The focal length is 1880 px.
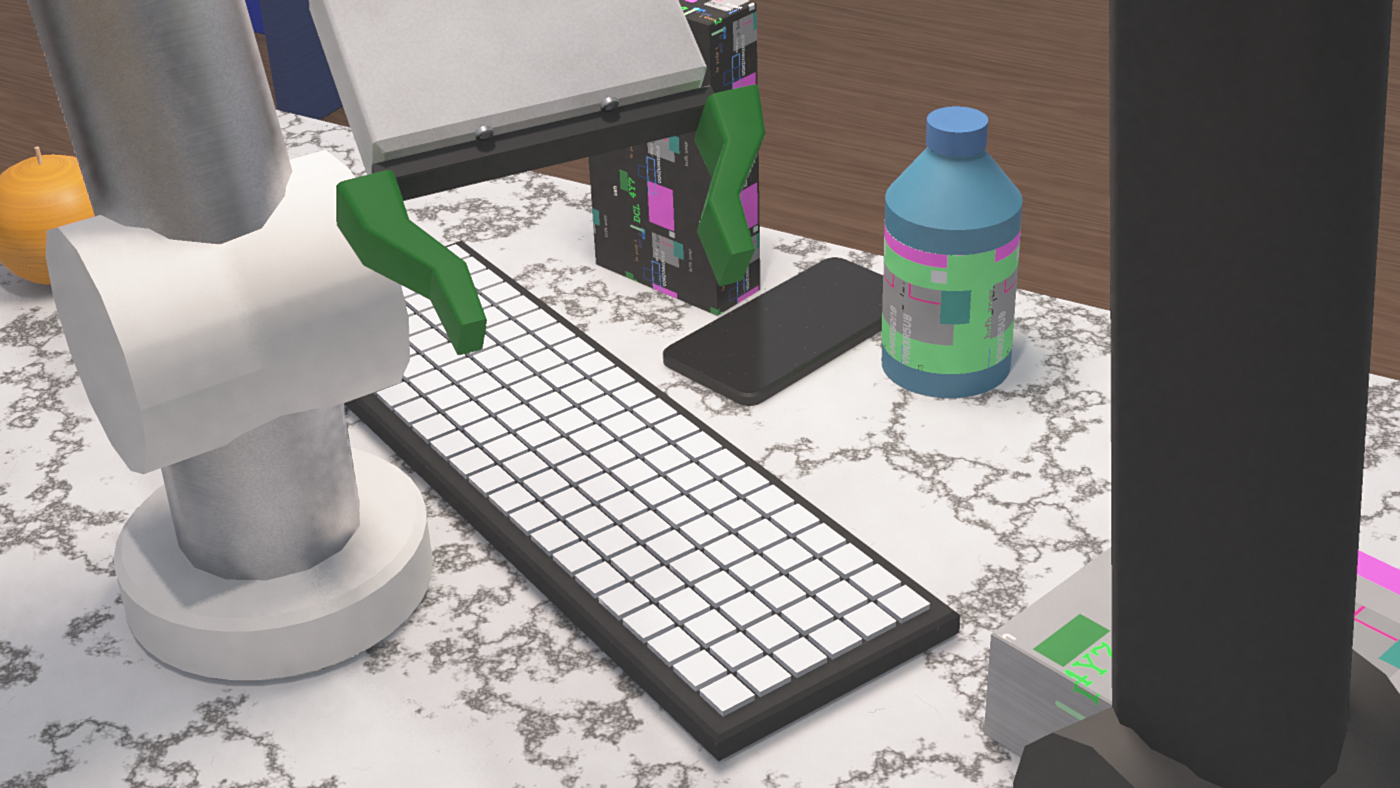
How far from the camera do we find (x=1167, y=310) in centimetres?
45.8

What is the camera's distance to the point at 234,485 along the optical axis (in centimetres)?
78.5

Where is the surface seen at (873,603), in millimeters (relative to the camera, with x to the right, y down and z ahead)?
(75, 91, 815)

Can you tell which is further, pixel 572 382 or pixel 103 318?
pixel 572 382

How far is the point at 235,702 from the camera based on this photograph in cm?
79.9

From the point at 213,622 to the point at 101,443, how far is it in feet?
0.706

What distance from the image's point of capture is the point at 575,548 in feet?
2.801

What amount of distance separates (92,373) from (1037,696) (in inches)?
15.96

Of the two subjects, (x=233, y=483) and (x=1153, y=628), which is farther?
(x=233, y=483)

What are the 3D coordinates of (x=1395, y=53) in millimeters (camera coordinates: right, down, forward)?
(1168, -572, 3160)

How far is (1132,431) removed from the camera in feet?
1.588

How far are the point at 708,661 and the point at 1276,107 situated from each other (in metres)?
0.422

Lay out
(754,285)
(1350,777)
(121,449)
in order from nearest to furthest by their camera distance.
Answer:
(1350,777)
(121,449)
(754,285)

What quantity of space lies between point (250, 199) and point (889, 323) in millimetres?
365

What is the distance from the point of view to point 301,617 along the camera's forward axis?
2.605 feet

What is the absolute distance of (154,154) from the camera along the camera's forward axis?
0.726 metres

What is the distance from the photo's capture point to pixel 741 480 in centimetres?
89.4
